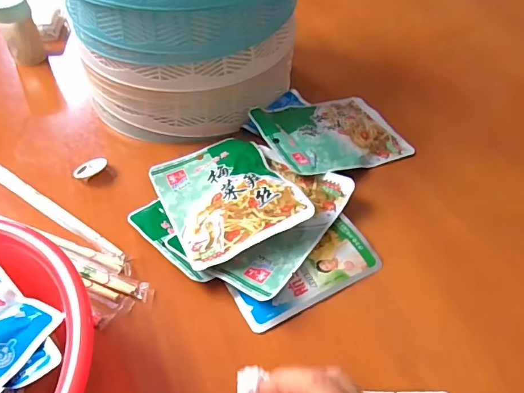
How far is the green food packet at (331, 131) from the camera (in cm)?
45.8
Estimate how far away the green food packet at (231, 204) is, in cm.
40.1
